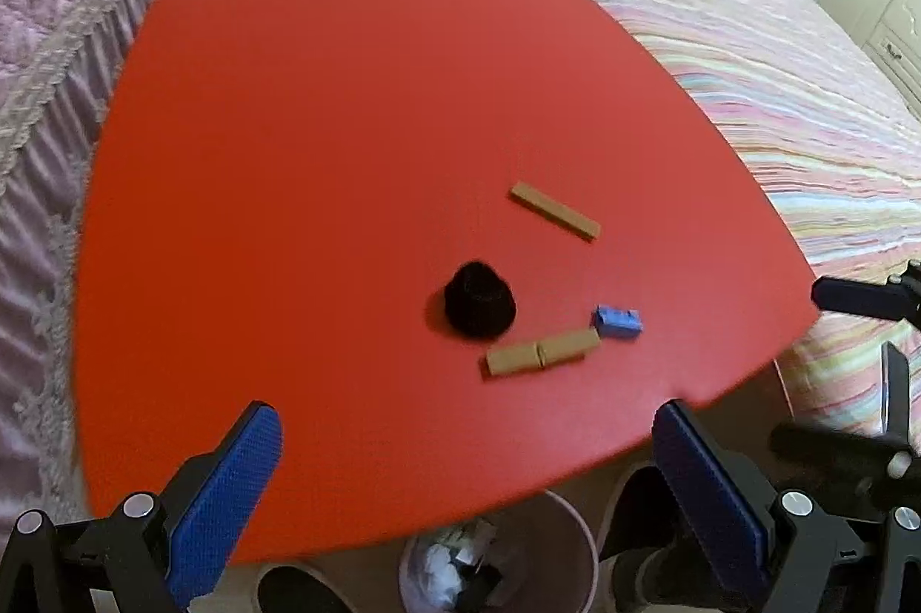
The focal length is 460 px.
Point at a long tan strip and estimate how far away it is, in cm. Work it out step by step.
Pixel: (554, 211)
Opposite edges: (512, 188), (598, 235)
Size in pixels = √((598 − 512)² + (235 − 188)²) = 98 px
Actual size ≈ 6.1 cm
Depth = focal length × actual size / size in pixels = 460 × 6.1 / 98 = 28.6 cm
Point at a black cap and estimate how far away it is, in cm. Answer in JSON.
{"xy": [479, 298], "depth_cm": 21.8}
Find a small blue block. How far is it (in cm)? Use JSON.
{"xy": [616, 323], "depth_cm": 23.6}
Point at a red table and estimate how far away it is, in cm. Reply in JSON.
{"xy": [315, 113], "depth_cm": 29.1}
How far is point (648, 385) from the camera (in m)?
0.23
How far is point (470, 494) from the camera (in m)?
0.19
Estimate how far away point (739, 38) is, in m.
0.69
